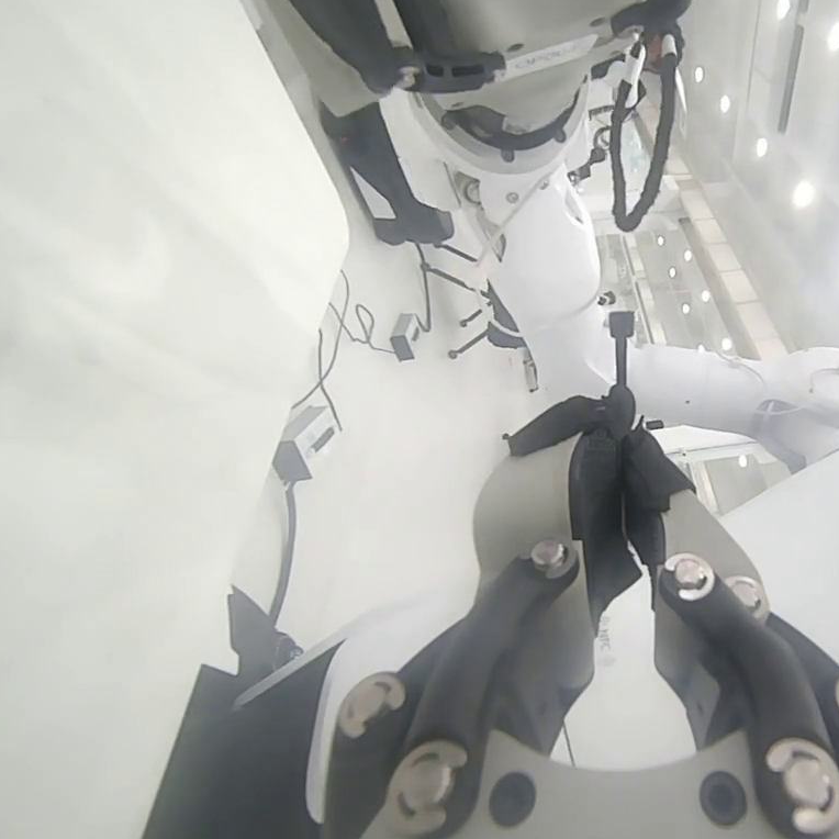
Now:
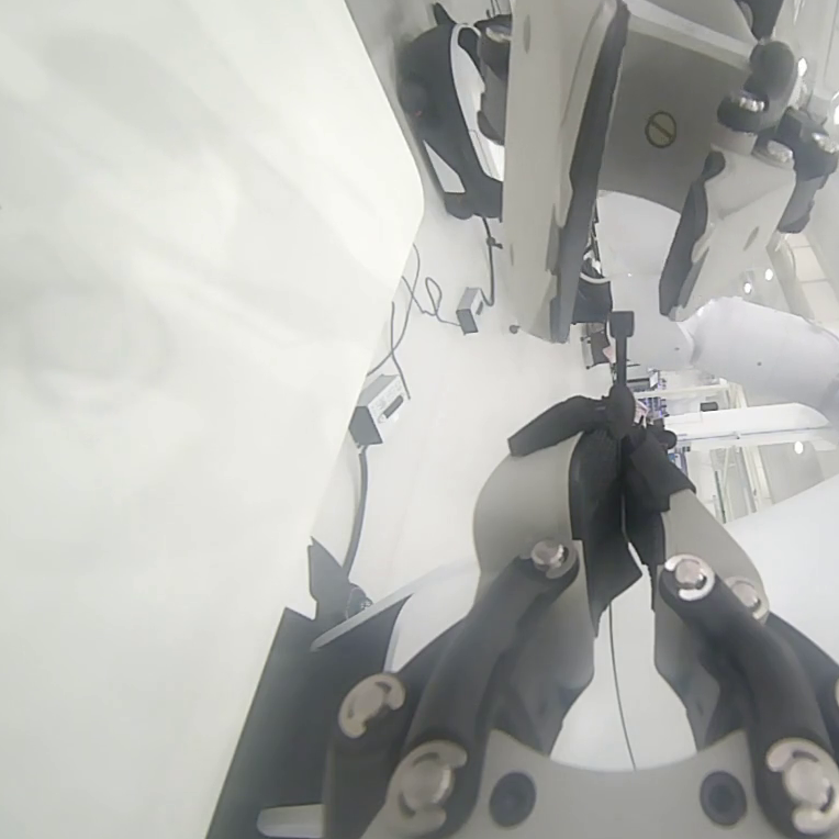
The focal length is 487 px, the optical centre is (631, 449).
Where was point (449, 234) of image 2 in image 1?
[380, 260]
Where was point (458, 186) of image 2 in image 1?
[388, 211]
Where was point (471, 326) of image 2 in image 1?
[407, 353]
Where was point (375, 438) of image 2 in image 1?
[303, 474]
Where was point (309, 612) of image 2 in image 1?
[230, 667]
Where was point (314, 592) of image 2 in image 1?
[236, 645]
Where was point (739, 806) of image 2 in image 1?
on the gripper
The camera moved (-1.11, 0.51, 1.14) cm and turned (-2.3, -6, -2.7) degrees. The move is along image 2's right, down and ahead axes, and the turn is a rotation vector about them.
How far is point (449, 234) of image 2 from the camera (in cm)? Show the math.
Match in image 1: (380, 260)
Lens distortion: small
With the camera's turn undone = (380, 260) rotated by (2.3, 6, 2.7) degrees = (447, 236)
Shift in x = 447 - 449 = -2 px, too small to triangulate
Estimated depth ≈ 233.9 cm
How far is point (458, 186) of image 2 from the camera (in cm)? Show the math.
Match in image 1: (388, 211)
Lens distortion: small
With the camera's turn undone = (388, 211) rotated by (2.3, 6, 2.7) degrees = (456, 188)
Shift in x = 456 - 458 = -2 px, too small to triangulate
Estimated depth ≈ 223.2 cm
